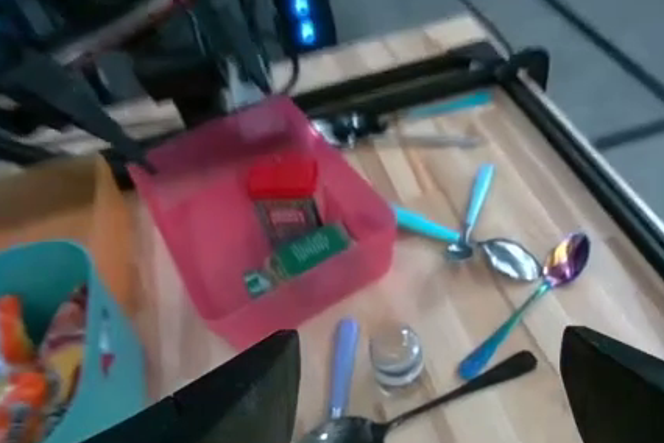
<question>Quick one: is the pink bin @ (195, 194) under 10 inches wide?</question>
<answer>yep</answer>
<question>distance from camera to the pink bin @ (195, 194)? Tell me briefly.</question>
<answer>The camera depth at the pink bin @ (195, 194) is 22.9 inches.</answer>
